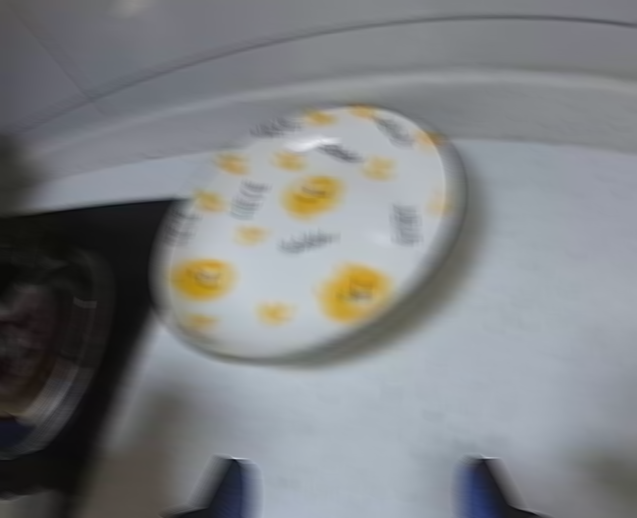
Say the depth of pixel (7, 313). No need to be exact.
I'd say 37 centimetres.

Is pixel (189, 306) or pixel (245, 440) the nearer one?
Pixel (245, 440) sits closer.

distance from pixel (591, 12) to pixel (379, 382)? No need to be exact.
24 centimetres or so.

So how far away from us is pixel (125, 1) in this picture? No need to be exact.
Close to 33 centimetres.

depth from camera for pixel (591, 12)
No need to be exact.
22 centimetres.

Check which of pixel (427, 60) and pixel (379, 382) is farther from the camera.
Pixel (427, 60), it's more distant.

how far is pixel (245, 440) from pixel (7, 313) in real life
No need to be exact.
approx 29 centimetres

